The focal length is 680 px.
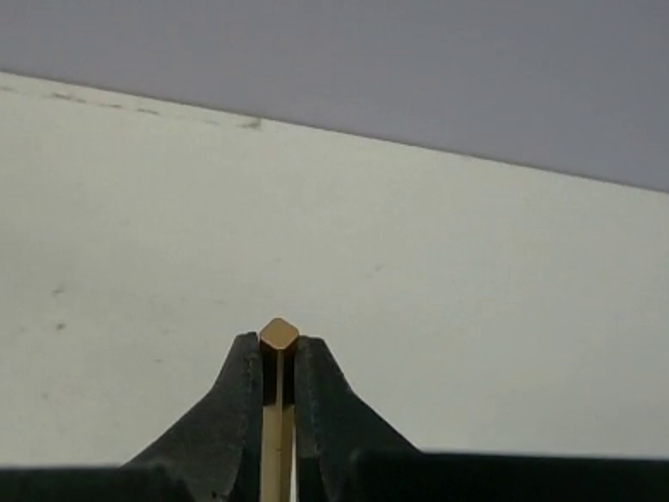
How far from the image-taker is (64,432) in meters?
0.40

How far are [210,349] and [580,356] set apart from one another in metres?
0.25

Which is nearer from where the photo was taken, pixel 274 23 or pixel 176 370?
pixel 176 370

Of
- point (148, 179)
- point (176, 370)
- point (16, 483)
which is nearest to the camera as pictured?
point (16, 483)

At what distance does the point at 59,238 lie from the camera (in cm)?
46.7

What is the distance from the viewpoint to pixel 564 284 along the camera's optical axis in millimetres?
492

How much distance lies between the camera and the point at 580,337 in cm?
47.2

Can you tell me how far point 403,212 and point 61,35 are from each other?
11.54 inches

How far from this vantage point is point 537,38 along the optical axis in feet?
1.46

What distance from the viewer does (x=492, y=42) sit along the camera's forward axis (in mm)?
451

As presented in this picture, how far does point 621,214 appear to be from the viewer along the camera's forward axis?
52.8 cm

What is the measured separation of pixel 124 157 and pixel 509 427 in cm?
33.5

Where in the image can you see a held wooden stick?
(272, 468)

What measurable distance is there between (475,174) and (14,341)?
1.167 ft

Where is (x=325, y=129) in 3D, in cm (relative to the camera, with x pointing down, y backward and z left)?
(-9.7, -54.2, 0.8)

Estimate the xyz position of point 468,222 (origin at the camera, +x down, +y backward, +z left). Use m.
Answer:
(-0.021, -0.511, -0.098)

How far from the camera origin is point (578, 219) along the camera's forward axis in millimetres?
522

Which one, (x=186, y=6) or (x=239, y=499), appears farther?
(x=186, y=6)
